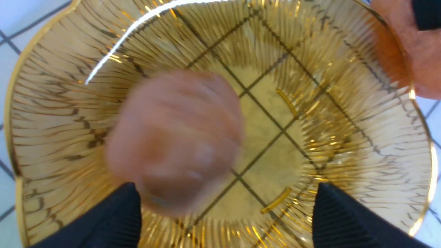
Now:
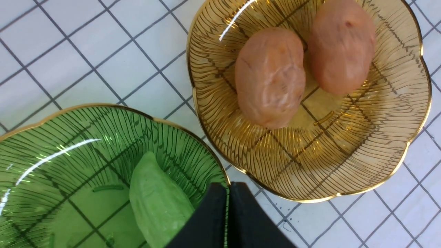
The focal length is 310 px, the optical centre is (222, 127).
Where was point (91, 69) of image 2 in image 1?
out of view
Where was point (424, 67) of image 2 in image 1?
[418, 115]
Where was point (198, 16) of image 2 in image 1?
[34, 44]
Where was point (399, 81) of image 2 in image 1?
[382, 136]
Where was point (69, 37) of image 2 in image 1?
out of view
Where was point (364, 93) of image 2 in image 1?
[333, 156]
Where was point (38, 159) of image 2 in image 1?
out of view
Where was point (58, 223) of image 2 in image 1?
out of view
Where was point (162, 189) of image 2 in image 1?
out of view
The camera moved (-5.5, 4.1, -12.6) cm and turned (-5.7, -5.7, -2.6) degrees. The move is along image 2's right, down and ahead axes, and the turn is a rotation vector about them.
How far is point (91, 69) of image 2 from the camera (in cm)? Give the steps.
Same point in image 1: out of view, so can't triangulate
Depth by eye ≈ 30.5 cm
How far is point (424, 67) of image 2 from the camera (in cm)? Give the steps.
Same point in image 1: (418, 115)
Lens distortion: small
With the camera's turn undone = (418, 115) rotated by (5.7, 5.7, 2.6) degrees = (467, 92)
Parallax in x = 467 - 424 = 43 px
Pixels from centre = 467 - 222 = 245 px
Depth = (focal length × move right - pixels from centre × move ahead) / parallax = (310 × (-5.5) - 245 × (-12.6)) / 43 = (-1705 - (-3087)) / 43 = 1382 / 43 = 32.1 cm
